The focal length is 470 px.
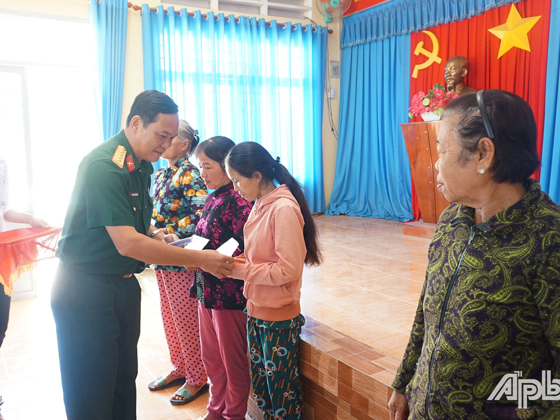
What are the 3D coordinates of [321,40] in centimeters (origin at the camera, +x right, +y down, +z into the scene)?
(56, -230, 640)

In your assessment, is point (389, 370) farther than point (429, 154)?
No

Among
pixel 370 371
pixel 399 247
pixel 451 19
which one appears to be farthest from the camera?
pixel 451 19

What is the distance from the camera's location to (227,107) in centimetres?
581

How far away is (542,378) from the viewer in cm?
79

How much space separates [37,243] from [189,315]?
2.64 feet

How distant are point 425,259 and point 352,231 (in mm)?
1484

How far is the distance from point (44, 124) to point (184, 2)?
2.20m

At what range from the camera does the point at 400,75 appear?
19.3ft

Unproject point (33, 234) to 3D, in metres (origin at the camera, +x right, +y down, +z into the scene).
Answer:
(-1.17, 0.12, 2.24)

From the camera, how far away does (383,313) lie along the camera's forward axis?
2554mm

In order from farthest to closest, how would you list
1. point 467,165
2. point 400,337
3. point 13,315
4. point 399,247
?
point 399,247 → point 13,315 → point 400,337 → point 467,165

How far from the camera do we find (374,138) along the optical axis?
247 inches

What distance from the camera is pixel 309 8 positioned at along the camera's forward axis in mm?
6319

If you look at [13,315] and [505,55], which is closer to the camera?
[13,315]

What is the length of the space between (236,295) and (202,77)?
4.18m

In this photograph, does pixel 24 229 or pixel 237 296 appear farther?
pixel 24 229

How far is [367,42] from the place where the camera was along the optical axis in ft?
20.4

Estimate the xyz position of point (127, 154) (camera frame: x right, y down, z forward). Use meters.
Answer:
(-0.48, -0.17, 1.48)

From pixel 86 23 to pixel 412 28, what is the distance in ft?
12.0

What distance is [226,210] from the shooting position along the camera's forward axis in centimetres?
192

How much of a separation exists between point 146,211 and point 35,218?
106 cm

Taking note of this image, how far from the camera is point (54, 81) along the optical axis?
185 inches
